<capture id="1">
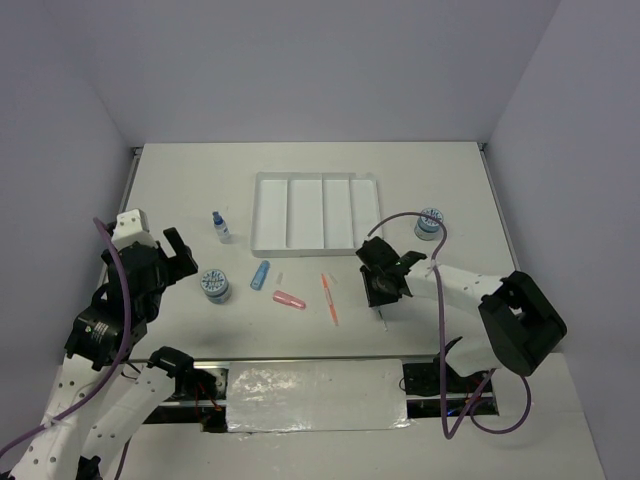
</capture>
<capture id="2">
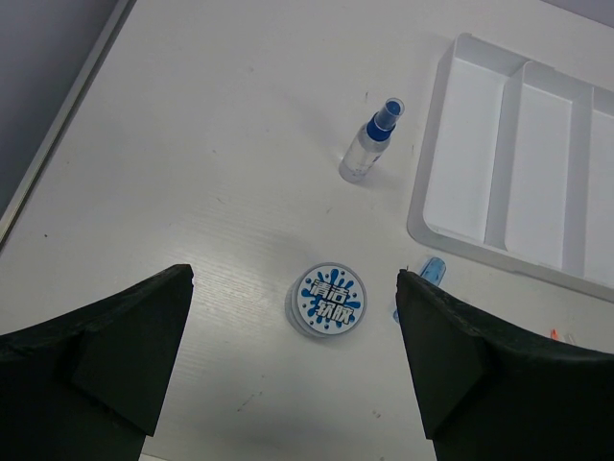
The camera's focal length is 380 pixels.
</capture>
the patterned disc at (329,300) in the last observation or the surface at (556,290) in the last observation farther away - The surface at (556,290) in the last observation
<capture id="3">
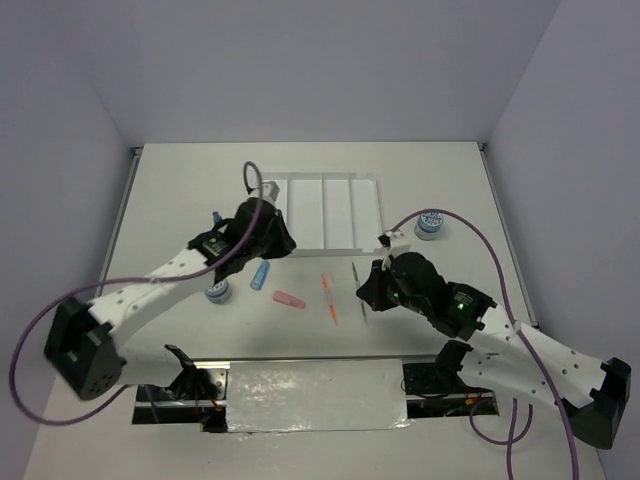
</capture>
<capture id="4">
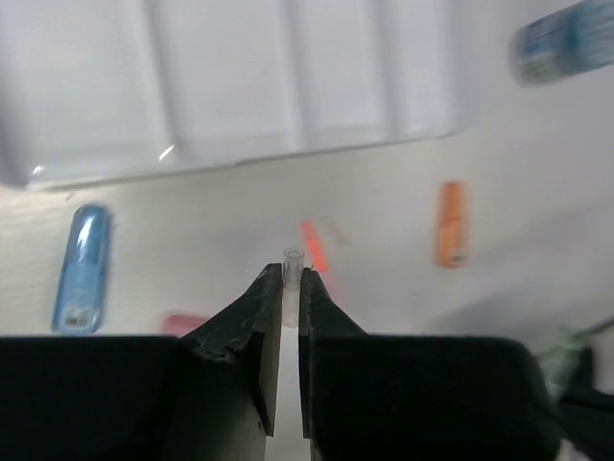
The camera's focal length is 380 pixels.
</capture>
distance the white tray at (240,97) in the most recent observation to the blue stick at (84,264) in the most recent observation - 16 cm
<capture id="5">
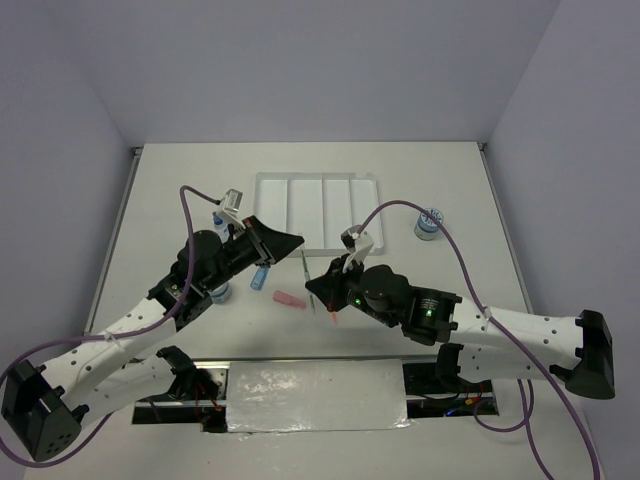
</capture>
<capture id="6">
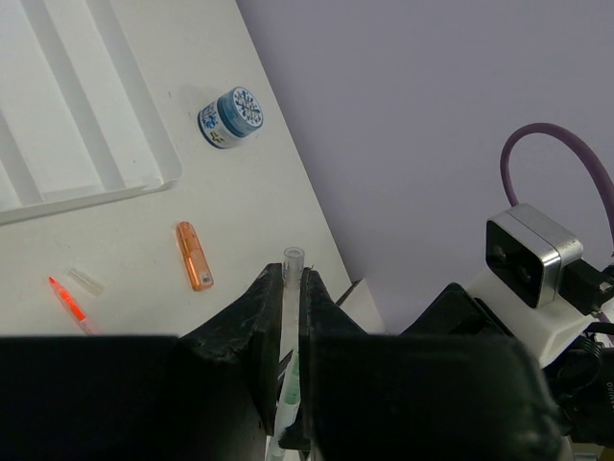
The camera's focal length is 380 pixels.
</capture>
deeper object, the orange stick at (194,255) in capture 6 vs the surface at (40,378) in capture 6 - The orange stick at (194,255) in capture 6
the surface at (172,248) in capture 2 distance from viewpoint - 38 cm
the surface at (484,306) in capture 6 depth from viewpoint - 22 cm
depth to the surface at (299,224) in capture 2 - 41 cm
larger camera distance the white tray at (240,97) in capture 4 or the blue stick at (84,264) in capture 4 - The white tray
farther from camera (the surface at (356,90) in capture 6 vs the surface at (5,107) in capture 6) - The surface at (356,90) in capture 6
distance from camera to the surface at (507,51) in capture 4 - 40 cm
